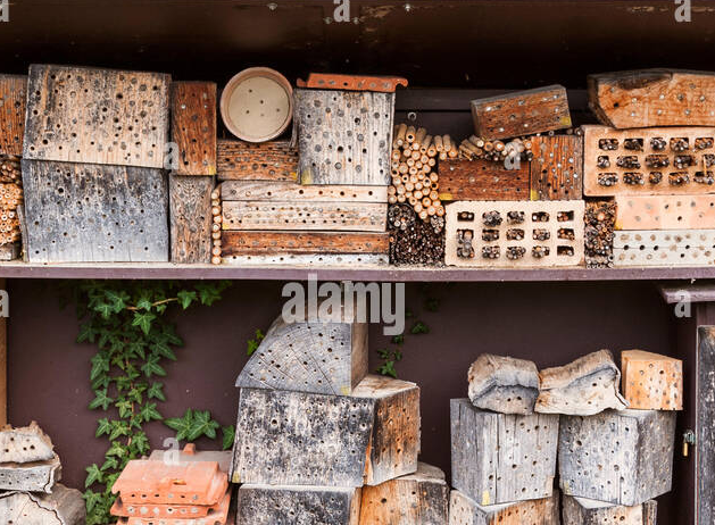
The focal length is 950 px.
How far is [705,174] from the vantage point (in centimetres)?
328

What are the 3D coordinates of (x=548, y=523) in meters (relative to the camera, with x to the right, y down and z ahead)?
(0.68, 0.93, 3.33)

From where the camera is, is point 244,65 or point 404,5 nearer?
point 404,5

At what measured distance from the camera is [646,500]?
3233mm

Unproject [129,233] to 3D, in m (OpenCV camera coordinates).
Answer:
(-0.79, -0.10, 3.28)

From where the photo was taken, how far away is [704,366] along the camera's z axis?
323 cm

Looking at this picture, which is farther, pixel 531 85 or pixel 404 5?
pixel 531 85

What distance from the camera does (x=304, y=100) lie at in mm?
3277

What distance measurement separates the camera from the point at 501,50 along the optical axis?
334cm

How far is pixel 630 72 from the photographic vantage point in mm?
3304

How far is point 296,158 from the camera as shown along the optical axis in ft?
10.9

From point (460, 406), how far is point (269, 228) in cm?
91

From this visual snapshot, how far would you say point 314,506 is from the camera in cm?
323

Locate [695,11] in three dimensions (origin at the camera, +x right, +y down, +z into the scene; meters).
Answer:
(1.02, -0.75, 2.96)

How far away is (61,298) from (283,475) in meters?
1.13

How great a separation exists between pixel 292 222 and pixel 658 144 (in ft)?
4.17

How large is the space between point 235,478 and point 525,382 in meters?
1.06

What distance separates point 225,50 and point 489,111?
945 millimetres

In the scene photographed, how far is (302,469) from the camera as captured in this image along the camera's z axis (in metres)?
3.23

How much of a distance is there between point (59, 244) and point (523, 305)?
1.72 meters

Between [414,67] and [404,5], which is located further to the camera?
[414,67]
